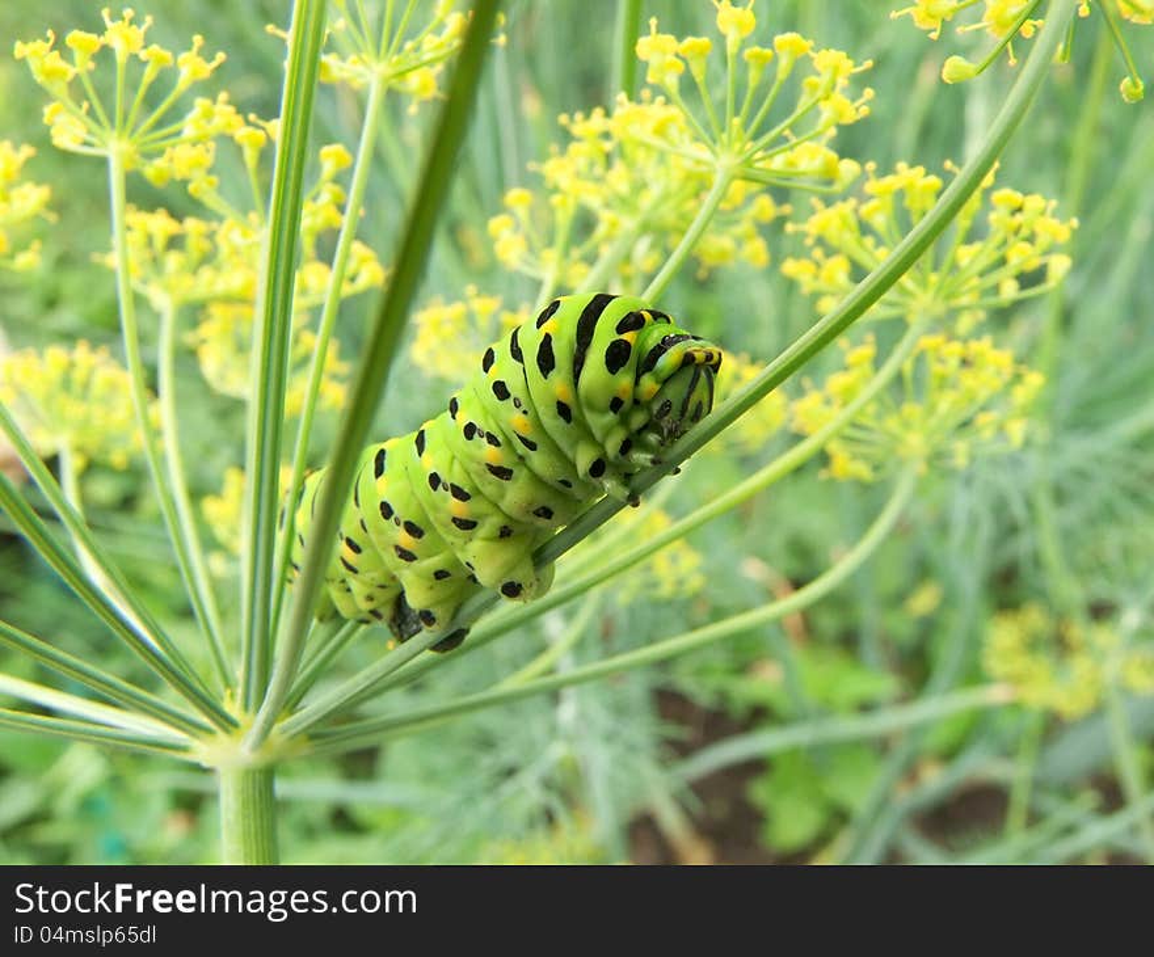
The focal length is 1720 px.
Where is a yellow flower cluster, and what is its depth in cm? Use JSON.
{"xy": [944, 265], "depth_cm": 13.0}
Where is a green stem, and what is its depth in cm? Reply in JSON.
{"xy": [626, 657], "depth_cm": 13.2}
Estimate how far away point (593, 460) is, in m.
0.115
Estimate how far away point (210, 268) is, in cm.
15.5
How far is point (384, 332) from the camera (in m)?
0.087
